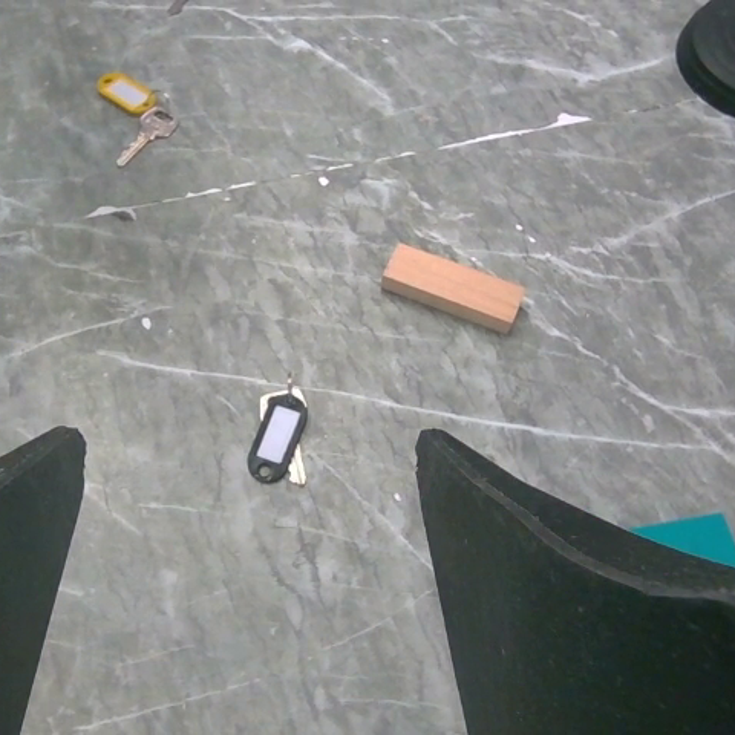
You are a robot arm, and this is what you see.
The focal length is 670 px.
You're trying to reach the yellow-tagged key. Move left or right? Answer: Left, judging by the image.
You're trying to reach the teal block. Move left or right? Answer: Right, judging by the image.
